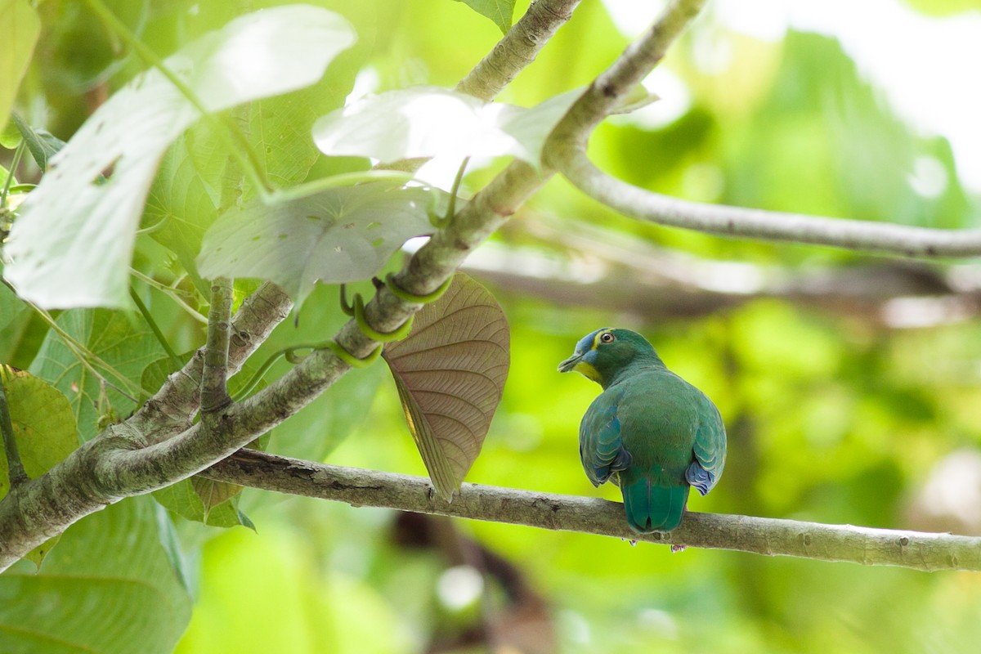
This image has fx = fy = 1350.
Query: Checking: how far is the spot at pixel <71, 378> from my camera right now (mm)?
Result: 1442 mm
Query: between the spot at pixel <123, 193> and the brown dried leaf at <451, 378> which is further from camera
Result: the brown dried leaf at <451, 378>
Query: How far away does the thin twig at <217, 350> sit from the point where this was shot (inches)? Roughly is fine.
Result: 43 in
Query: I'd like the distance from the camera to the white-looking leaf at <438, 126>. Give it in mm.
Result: 1003 mm
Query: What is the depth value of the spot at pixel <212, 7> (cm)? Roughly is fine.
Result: 127 cm
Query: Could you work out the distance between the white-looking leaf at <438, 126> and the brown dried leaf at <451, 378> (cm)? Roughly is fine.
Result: 30 cm
